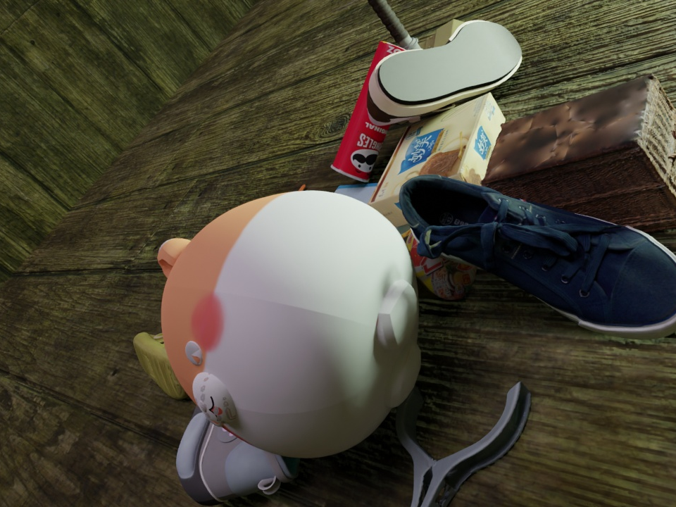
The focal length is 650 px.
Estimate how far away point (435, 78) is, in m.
0.971
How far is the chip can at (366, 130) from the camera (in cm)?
107.4
